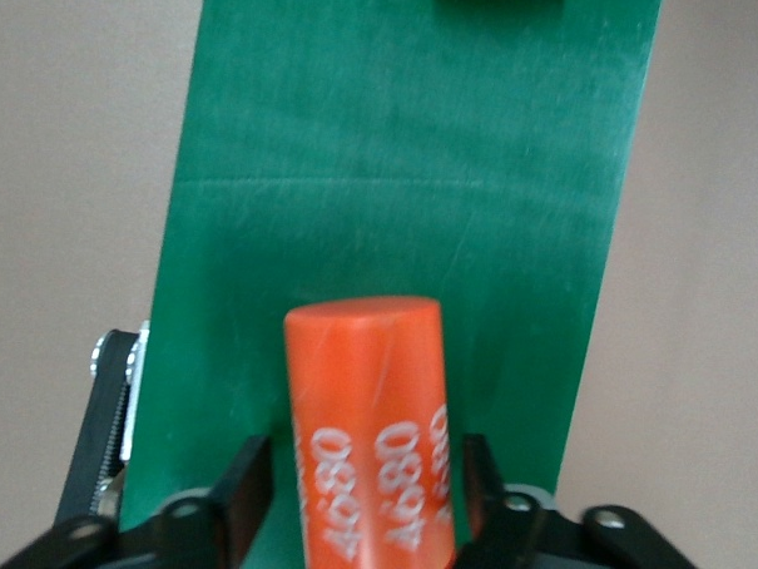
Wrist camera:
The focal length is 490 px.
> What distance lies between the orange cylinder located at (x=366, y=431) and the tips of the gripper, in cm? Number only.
5
